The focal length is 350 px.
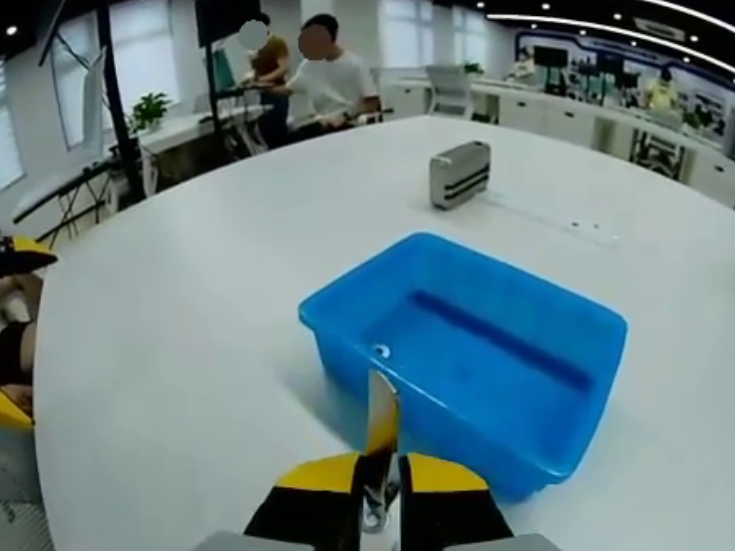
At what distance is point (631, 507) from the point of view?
0.11m

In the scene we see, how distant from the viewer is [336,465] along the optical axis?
89 millimetres

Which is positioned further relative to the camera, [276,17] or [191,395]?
[276,17]

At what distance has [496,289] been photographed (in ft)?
0.74

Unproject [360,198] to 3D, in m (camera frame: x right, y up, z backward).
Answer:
(-0.009, 0.107, -0.468)

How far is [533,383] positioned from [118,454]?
11.16 inches

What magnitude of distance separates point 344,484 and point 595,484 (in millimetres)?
156

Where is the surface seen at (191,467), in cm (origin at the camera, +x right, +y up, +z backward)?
(-10.6, -11.3, -16.3)

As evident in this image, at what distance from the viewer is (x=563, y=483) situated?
5.49 inches

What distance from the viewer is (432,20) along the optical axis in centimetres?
464.1

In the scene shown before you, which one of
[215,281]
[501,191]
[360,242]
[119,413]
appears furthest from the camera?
[501,191]

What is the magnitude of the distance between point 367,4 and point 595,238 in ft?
13.96

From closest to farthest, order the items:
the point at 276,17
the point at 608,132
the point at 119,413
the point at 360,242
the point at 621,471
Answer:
1. the point at 621,471
2. the point at 119,413
3. the point at 360,242
4. the point at 608,132
5. the point at 276,17

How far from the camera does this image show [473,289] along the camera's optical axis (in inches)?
9.46

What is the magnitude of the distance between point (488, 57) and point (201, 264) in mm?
6633

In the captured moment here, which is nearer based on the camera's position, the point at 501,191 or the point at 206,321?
the point at 206,321

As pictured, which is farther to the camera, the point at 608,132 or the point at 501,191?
the point at 608,132

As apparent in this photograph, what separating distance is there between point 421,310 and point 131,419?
0.24 meters

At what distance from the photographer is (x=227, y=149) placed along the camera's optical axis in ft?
6.51

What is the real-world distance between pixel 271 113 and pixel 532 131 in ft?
6.30

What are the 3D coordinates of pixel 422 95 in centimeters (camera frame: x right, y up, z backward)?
(47.7, 160.1, -272.9)

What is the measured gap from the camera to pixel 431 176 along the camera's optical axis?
0.41 m

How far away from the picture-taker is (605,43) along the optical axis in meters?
3.62
